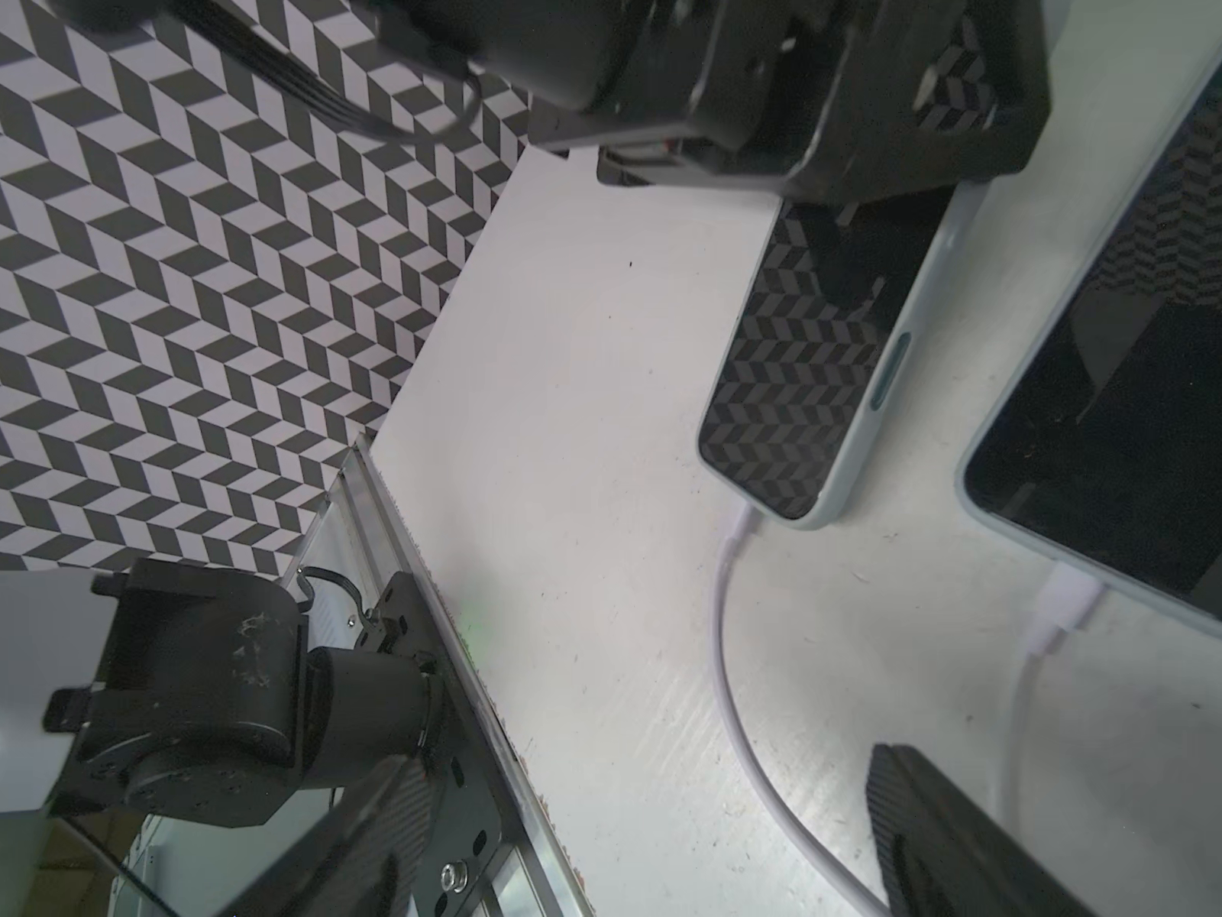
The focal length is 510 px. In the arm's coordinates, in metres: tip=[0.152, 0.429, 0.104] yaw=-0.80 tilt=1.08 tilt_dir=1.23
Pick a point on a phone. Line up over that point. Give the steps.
Phone: at (829, 358)
Going straight down, the gripper lands at: (799, 755)
Error right in the image ≈ 0.038 m
Error up in the image ≈ 0.114 m
Image right, in the arm's axes = (cos(yaw), sin(yaw)) = (cos(-0.80), sin(-0.80)) = (0.697, -0.717)
Image up, in the arm's axes = (-sin(yaw), cos(yaw)) = (0.717, 0.697)
Move = error right · image right + error up · image up = 0.038 · (0.697, -0.717) + 0.114 · (0.717, 0.697) = (0.108, 0.052) m
Target = tip + move = (0.152, 0.429) + (0.108, 0.052) = (0.260, 0.481) m
Length of the move = √(0.108² + 0.052²) = 0.120 m
Lined up before moving (within 0.02 m)? 0.120 ≥ 0.02, so no
